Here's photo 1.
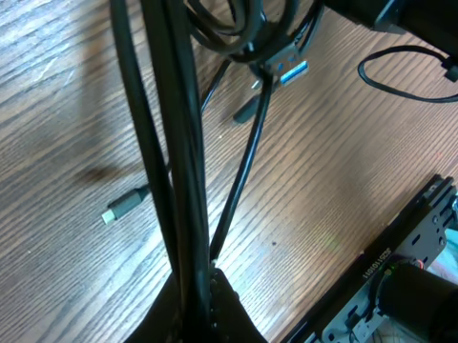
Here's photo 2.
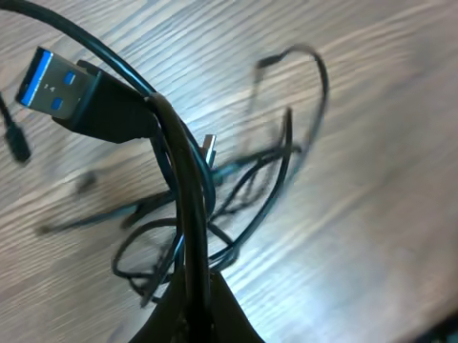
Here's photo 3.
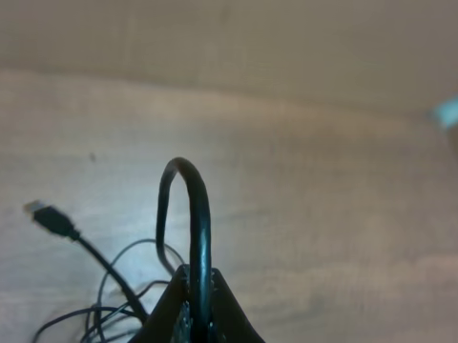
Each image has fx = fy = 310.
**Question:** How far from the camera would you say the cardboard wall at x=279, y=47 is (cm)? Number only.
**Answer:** 56.9

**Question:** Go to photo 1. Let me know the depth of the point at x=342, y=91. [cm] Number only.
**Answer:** 30.2

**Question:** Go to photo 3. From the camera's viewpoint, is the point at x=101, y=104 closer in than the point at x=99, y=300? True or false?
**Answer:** False.

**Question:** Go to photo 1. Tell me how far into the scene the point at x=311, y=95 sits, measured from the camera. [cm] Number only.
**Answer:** 28.5

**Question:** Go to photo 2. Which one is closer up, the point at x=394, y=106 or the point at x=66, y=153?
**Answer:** point at x=66, y=153

